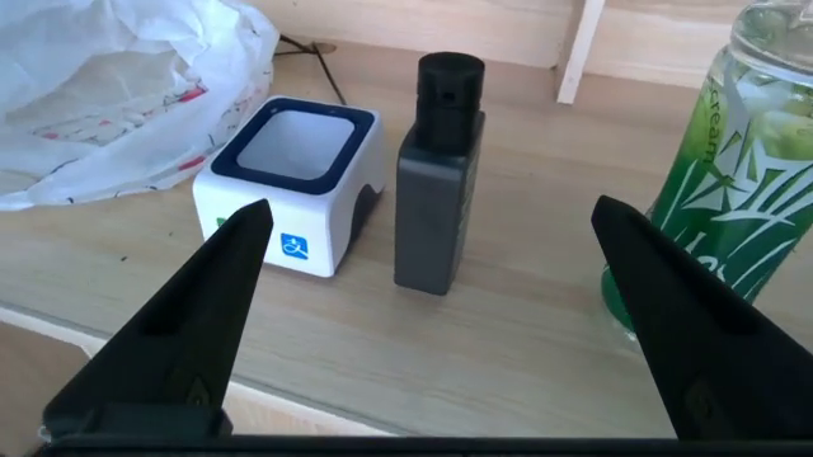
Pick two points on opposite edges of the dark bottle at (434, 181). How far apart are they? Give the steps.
Actual span ~ 14.0 cm
Endpoints: (418, 289), (454, 52)
Span in the image = sqrt((454 - 418)**2 + (289 - 52)**2) = 240 px
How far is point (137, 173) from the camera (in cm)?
33.4
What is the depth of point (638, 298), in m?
0.100
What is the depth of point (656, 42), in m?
0.505
